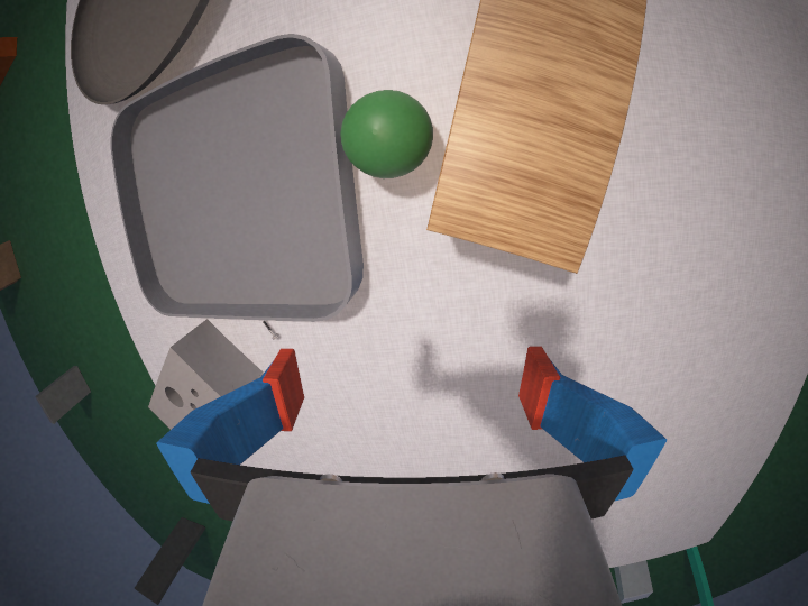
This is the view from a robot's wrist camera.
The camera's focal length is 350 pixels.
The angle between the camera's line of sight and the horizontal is 63°.
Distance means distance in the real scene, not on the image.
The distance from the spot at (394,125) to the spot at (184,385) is 30 centimetres.
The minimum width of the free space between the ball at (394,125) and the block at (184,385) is 23 centimetres.
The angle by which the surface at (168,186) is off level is 0°.
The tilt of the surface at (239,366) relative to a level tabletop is 90°.
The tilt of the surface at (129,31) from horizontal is 0°.
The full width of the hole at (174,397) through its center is 3 centimetres.
